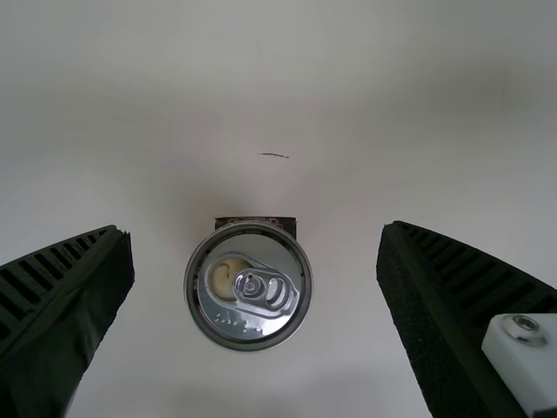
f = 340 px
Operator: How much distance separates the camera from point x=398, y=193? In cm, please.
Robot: 31.1 centimetres
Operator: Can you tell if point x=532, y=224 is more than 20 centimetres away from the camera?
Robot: Yes
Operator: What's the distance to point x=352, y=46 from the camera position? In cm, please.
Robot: 32.4 centimetres
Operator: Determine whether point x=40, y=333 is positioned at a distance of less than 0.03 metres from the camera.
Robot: No
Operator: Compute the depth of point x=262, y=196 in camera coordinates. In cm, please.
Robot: 29.9 centimetres
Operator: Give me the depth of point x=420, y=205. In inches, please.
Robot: 12.3 inches
